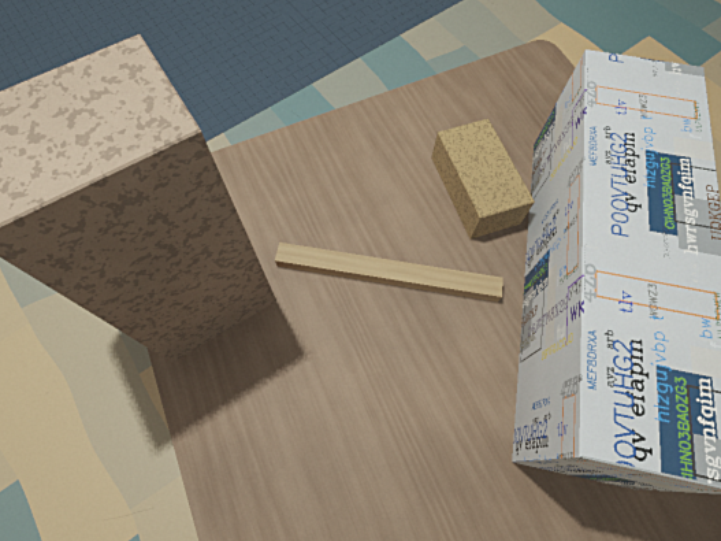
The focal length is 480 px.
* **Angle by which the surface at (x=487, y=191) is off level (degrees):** 0°
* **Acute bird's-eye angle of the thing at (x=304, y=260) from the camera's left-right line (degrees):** 10°
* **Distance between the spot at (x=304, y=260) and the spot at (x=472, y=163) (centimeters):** 13.1 cm
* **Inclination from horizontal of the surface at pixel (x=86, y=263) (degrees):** 90°
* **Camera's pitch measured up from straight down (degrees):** 23°
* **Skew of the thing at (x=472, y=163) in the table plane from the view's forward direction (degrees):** 20°
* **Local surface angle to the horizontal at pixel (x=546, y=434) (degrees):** 90°
